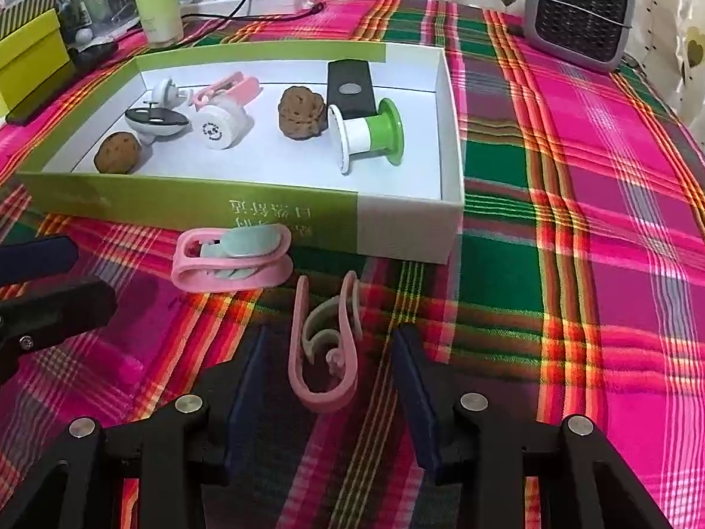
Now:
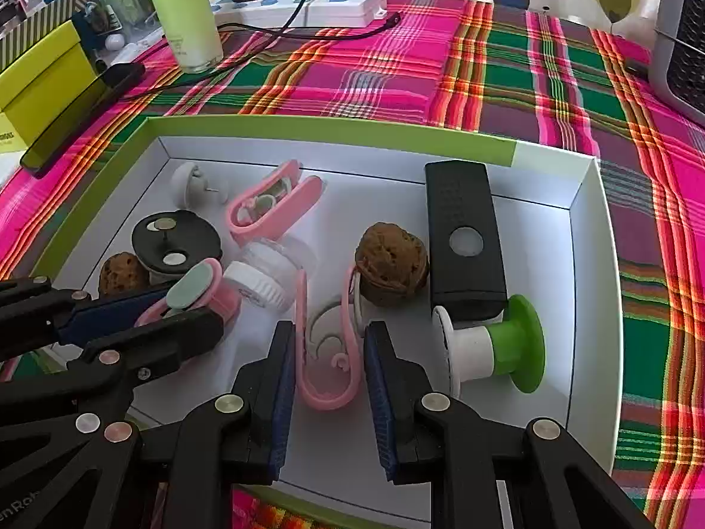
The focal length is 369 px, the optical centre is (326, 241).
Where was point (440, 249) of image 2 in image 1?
[333, 96]
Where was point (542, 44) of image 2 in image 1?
[436, 18]
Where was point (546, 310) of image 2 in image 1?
[416, 137]
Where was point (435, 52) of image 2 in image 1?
[347, 24]
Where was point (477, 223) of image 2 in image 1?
[358, 82]
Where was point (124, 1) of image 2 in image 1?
out of view
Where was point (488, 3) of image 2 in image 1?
out of view
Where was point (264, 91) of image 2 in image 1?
hidden
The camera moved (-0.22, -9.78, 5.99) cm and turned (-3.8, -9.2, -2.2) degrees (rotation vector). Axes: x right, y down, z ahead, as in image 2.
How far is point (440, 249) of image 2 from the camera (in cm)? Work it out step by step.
Same point in image 1: (333, 96)
Lens distortion: too large to triangulate
Estimated depth ~ 12.7 cm
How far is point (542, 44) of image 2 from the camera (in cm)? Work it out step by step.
Same point in image 1: (436, 18)
Lens distortion: too large to triangulate
Estimated depth ~ 25.6 cm
